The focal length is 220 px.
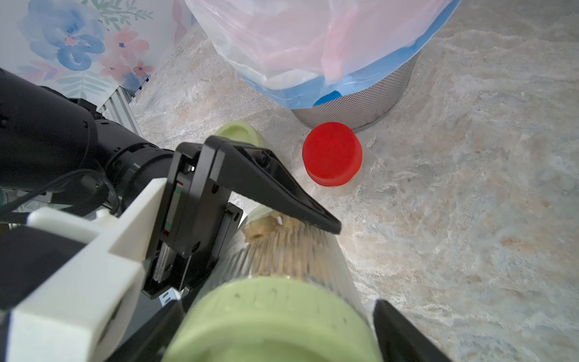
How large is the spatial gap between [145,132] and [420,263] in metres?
0.64

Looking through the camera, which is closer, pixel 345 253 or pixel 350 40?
pixel 350 40

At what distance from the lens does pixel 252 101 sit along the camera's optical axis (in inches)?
18.19

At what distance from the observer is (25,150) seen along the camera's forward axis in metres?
0.10

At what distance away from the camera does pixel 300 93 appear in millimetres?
212

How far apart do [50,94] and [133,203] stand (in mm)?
80

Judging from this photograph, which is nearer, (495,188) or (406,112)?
(495,188)

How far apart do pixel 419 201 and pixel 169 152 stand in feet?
1.11

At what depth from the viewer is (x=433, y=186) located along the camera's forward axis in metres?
0.34

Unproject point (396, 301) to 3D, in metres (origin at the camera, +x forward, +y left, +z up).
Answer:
(0.324, -0.156, -0.166)

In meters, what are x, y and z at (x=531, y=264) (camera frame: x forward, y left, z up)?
(0.287, -0.305, -0.099)

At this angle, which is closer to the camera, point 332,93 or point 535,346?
point 332,93

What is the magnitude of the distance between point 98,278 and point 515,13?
546 millimetres

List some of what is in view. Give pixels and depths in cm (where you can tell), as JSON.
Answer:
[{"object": "clear jar", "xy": [287, 255]}, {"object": "red-lidded jar", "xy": [331, 152], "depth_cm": 26.0}]

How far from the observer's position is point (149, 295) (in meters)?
0.13

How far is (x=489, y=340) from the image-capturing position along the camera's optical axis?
28.6 centimetres

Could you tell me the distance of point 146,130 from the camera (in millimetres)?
545

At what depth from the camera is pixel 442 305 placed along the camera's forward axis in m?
0.31
